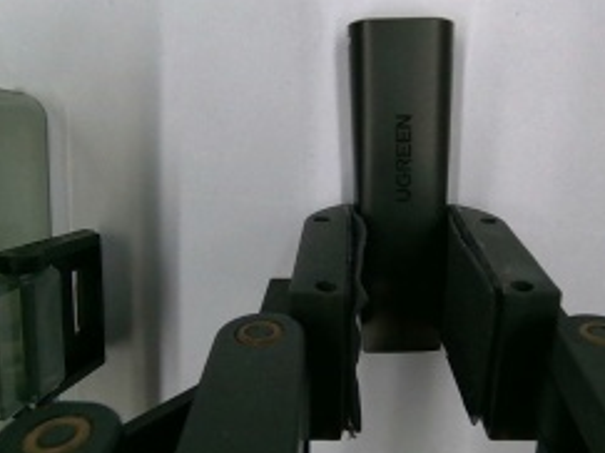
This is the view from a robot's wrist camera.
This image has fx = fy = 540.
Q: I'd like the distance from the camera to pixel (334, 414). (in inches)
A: 2.8in
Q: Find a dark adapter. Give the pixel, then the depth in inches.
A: (402, 165), 3.5in
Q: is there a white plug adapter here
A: no
